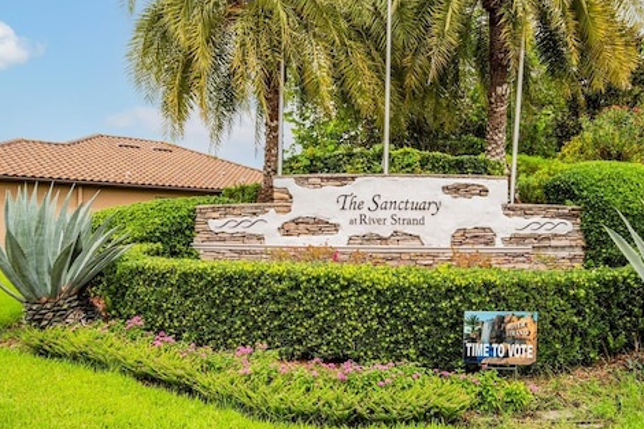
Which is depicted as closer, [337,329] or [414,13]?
[337,329]

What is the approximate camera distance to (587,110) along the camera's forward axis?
21435mm

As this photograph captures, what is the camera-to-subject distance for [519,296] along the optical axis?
568 centimetres

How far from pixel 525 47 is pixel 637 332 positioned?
22.5ft

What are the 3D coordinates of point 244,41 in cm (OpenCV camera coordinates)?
(-151, -340, 1069)

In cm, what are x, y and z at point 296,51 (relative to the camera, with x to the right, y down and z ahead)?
(-51, -337, 1114)

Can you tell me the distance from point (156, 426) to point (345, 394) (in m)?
1.57

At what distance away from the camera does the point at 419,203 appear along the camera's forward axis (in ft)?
29.9

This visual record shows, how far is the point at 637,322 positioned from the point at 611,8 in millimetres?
8634

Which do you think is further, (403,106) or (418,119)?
(418,119)

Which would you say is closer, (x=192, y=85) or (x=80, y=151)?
(x=192, y=85)

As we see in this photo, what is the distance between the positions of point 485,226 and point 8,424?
7.18 meters

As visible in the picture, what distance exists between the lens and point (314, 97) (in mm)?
11910

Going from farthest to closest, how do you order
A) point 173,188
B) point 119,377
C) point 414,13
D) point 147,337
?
point 173,188
point 414,13
point 147,337
point 119,377

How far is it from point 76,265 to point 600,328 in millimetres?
6783

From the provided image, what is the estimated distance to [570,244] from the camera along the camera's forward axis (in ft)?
29.8

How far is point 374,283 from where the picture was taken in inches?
233

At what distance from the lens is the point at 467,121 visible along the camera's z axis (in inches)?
777

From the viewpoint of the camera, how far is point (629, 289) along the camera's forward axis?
5.90 metres

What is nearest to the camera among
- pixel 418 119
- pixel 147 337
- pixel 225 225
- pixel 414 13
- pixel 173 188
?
pixel 147 337

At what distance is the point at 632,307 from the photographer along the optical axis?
591cm

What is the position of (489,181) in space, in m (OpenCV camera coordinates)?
(2.92, -0.57, 9.10)

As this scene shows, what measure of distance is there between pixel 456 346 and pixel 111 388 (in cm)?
352
